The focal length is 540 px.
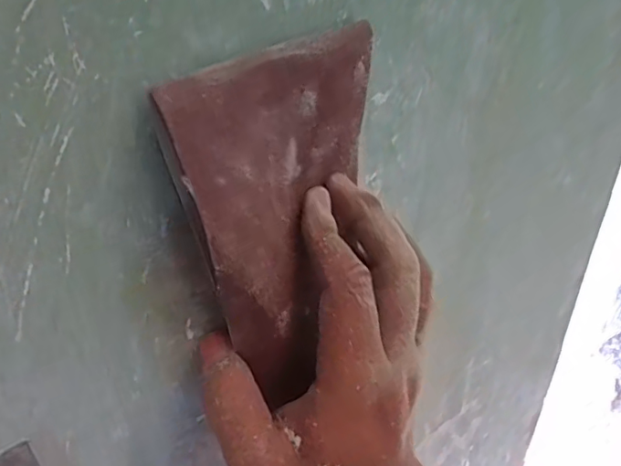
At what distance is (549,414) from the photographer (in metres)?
1.692

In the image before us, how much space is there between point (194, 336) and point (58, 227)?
0.083m

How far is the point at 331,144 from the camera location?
0.772ft

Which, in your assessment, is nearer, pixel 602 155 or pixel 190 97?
pixel 190 97

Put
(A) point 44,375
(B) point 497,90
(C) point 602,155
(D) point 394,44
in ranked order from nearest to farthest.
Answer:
(A) point 44,375 < (D) point 394,44 < (B) point 497,90 < (C) point 602,155

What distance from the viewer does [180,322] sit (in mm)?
232

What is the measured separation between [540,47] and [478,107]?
0.059 meters

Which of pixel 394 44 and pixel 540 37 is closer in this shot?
pixel 394 44

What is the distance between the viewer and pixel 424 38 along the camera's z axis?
0.847 feet

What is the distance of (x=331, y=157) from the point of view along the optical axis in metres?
0.239

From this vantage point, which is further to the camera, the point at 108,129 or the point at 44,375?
the point at 44,375

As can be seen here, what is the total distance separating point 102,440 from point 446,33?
0.807 ft

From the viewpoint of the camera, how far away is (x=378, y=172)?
27.6 cm

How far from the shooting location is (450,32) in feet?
0.878

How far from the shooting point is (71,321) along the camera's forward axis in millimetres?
198

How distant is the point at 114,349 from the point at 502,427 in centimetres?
49.5

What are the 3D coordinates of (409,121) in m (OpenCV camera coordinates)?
(0.051, -0.057, 0.276)

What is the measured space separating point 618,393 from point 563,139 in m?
1.387

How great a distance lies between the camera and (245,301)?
0.214m

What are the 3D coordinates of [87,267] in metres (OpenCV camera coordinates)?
(-0.080, 0.012, 0.194)

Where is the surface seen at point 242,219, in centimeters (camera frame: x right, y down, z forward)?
(-2.5, -0.5, 19.9)

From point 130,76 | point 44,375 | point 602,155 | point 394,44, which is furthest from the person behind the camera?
point 602,155

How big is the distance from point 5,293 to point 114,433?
8.7cm
